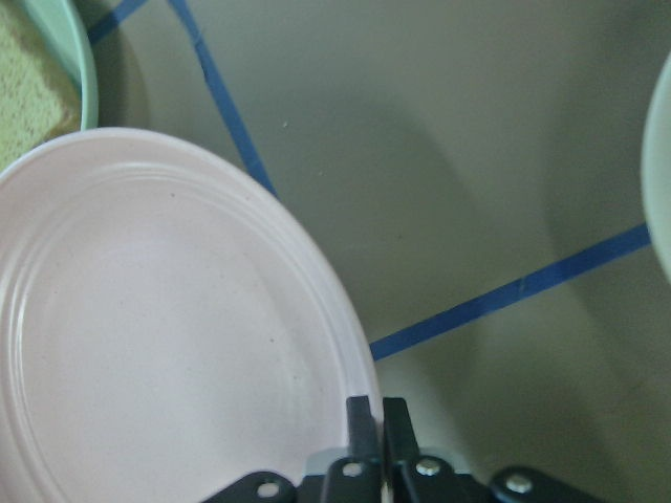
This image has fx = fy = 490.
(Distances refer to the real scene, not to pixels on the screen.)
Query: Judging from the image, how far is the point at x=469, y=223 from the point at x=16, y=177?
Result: 19.3 centimeters.
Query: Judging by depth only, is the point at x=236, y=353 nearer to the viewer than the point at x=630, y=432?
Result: Yes.
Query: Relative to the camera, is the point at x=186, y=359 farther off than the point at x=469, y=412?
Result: No.
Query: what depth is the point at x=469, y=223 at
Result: 23.8 centimeters.
